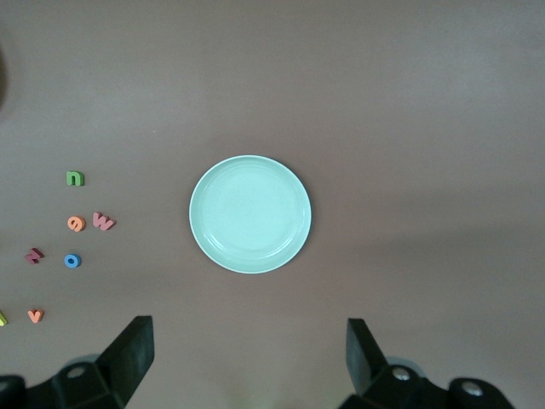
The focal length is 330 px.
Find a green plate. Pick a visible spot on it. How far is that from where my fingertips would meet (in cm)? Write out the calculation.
Where the fingertips would meet: pixel (252, 325), depth: about 16.4 cm
Green plate: pixel (249, 213), depth: about 55.7 cm
Forward = object depth - fingertip depth = 55.7 - 16.4 = 39.3 cm
Right of the fingertips: about -3.1 cm
Down from the fingertips: about -4.7 cm
Distance = sqrt(forward^2 + right^2 + down^2) = sqrt(39.3^2 + (-3.1)^2 + (-4.7)^2) = 39.7 cm
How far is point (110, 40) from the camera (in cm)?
51.3
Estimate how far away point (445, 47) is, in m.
0.498
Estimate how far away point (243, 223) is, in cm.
56.1
